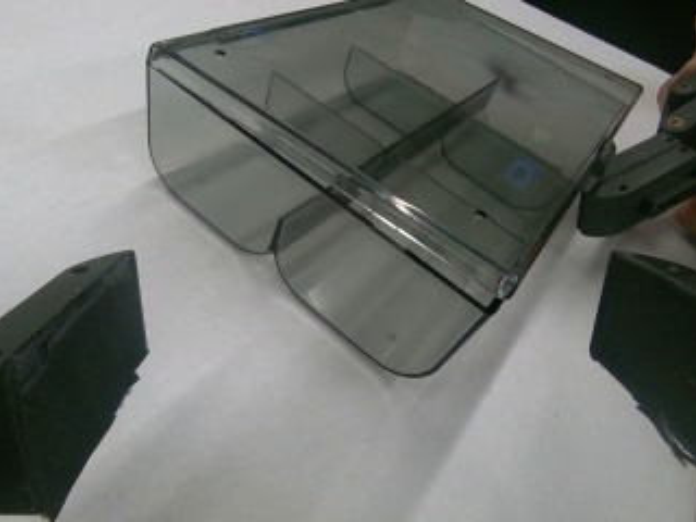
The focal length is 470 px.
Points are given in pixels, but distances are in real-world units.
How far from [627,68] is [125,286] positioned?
19.62 inches

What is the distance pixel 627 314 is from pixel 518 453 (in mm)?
80

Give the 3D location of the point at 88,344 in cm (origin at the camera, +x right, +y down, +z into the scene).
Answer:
(-4.0, 1.3, 7.0)

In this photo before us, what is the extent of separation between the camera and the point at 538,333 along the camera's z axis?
0.588 feet

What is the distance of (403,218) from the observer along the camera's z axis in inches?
4.62

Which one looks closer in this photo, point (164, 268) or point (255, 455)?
point (255, 455)

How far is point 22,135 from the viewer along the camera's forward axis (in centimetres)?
16.3

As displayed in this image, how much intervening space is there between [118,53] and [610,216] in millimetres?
222

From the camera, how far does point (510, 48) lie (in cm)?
24.6

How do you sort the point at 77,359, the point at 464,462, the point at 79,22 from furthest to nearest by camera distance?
1. the point at 79,22
2. the point at 464,462
3. the point at 77,359

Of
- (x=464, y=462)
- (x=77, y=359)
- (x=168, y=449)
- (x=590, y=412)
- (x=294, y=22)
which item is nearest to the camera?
(x=77, y=359)

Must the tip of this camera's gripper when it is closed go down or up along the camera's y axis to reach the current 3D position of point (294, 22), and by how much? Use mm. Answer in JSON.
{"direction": "up", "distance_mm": 96}

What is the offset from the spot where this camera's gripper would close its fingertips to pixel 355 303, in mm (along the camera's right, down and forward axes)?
(-1, 10, 25)

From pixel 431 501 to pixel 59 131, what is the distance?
178 mm

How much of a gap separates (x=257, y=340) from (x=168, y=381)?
2.8 cm

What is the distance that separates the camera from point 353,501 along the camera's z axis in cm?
11.9

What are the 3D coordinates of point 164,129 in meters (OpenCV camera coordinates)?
(-0.059, -0.042, 0.148)

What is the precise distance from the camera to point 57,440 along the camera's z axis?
0.204ft

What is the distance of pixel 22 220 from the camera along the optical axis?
0.140m

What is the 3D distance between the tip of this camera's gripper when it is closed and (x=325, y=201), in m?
0.022

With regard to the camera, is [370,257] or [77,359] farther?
[370,257]

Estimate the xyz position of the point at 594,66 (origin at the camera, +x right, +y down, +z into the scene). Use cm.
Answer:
(12.0, -9.5, 23.8)

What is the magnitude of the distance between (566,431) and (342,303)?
0.084m

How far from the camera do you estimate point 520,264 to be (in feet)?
0.403

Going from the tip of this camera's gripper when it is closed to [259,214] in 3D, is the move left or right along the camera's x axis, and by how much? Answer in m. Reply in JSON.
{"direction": "left", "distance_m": 0.029}

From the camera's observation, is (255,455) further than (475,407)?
No

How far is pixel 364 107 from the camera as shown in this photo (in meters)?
0.245
